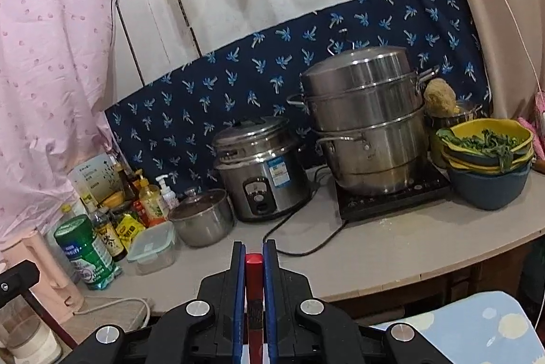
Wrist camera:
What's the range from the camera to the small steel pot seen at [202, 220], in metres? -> 0.789 m
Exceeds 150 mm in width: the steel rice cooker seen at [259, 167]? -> yes
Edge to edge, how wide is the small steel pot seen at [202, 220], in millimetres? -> 172 mm
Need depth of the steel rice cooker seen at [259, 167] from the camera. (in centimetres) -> 76.2 cm
